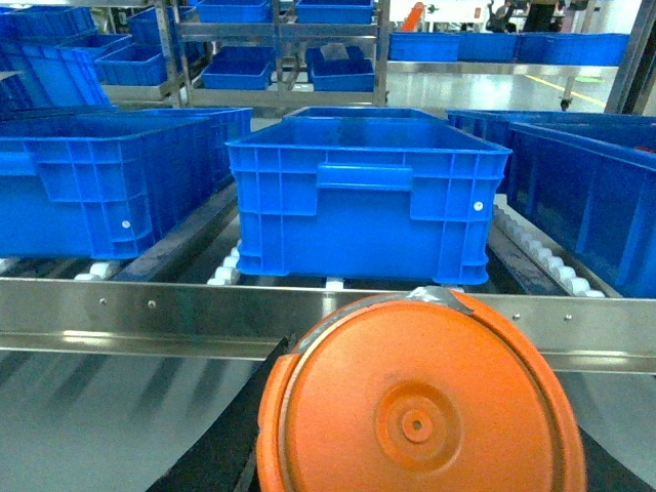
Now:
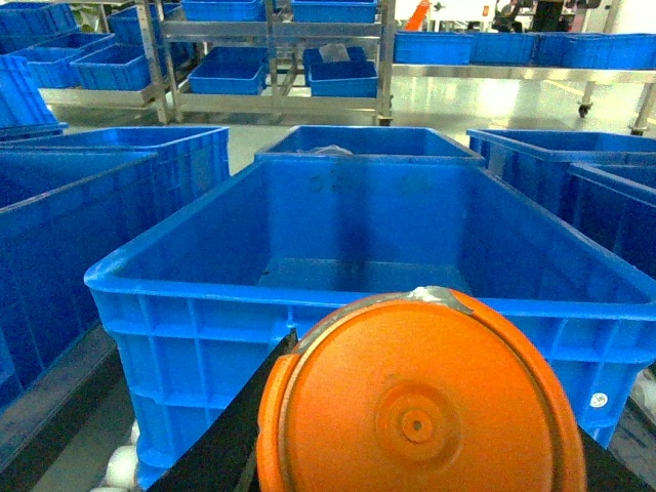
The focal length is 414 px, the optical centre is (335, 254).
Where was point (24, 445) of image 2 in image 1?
[170, 258]
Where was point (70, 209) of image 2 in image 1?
[171, 142]
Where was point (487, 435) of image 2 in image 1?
on the gripper
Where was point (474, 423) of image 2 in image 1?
on the gripper
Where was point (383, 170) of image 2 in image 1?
[375, 127]
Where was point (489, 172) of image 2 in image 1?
[449, 126]
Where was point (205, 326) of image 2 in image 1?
[284, 166]
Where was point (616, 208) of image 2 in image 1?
[534, 148]
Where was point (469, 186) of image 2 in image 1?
[437, 137]
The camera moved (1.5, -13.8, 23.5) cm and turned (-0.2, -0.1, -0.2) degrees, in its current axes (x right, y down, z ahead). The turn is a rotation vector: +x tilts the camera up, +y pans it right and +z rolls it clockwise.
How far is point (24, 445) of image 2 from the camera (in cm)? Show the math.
In image 1: (170, 258)
Lens distortion: small
Corrected for the turn = (170, 258) rotated by (0.2, 0.1, 0.2) degrees = (171, 256)
Shift in y = 256 - 445 = -189 px
Pixels from centre = 256 - 254 = 2 px
Depth = (focal length × move down - pixels from centre × move ahead) / shift = (414 × (-13.8) - 2 × 23.5) / (-189) = (-5713.2 - 47) / (-189) = -5760.2 / (-189) = 30.5 cm
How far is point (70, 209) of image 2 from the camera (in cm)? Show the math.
In image 1: (171, 142)
Lens distortion: small
Corrected for the turn = (171, 142) rotated by (0.2, 0.1, 0.2) degrees = (172, 140)
Shift in x = 172 - 70 = 102 px
Pixels from centre = 172 - 335 = -163 px
Depth = (focal length × move right - pixels from centre × move ahead) / shift = (414 × 1.5 - (-163) × 23.5) / 102 = (621 - (-3830.5)) / 102 = 4451.5 / 102 = 43.6 cm
